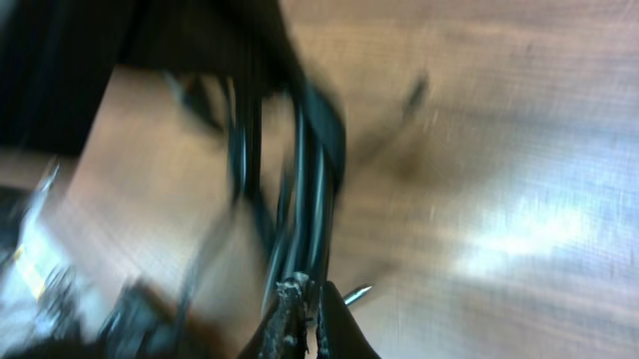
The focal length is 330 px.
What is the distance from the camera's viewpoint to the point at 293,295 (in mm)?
81

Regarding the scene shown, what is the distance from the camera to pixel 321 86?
337mm

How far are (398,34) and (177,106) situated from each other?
33.0 centimetres

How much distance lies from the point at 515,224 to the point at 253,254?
23.7 cm

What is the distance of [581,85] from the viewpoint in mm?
217

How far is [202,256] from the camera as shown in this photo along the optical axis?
37.5 cm

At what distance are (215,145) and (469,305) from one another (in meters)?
0.324

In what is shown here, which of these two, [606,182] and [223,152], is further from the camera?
[223,152]

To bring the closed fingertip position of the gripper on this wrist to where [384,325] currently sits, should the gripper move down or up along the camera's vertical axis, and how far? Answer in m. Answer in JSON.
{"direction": "down", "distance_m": 0.079}

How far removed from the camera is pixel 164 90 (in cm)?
50.2

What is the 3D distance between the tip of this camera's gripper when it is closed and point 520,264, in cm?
18.1

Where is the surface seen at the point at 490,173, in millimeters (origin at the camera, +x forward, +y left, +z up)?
(235, -127, 4)

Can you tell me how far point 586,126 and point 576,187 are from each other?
4.2 cm

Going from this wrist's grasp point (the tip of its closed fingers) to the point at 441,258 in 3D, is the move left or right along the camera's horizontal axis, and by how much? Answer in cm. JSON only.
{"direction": "right", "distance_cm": 9.3}

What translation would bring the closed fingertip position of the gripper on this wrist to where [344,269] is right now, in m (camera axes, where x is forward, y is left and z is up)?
(0.182, -0.024, -0.044)

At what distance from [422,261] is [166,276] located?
1.033 ft

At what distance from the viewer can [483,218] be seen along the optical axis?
0.231 metres

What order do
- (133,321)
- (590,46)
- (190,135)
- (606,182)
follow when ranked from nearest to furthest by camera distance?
(606,182)
(590,46)
(133,321)
(190,135)

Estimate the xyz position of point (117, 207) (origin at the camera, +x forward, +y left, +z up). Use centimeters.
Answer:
(50.0, 31.0, -4.7)

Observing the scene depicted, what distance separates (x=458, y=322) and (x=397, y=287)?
0.048 m

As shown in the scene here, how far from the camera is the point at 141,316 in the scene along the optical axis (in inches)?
14.59

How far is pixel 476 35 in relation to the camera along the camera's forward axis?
263 mm

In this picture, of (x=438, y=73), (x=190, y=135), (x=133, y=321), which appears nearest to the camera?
(x=438, y=73)

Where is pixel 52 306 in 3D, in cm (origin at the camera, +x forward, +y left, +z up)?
(54.3, 44.7, -21.8)

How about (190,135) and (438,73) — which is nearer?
(438,73)

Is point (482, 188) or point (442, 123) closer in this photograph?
point (482, 188)

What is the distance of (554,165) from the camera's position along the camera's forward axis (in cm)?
21.5
